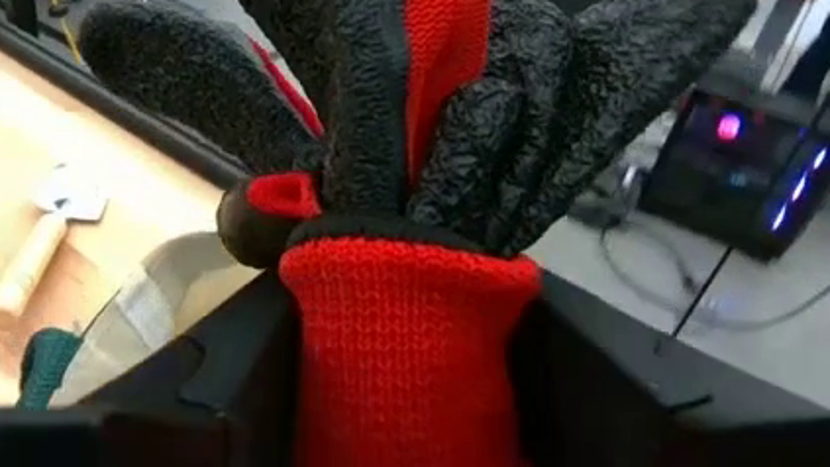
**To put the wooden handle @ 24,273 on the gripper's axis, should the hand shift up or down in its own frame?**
down

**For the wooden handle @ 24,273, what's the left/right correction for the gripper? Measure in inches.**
7.2 to the left

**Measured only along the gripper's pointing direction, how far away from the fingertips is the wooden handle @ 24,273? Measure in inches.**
8.2

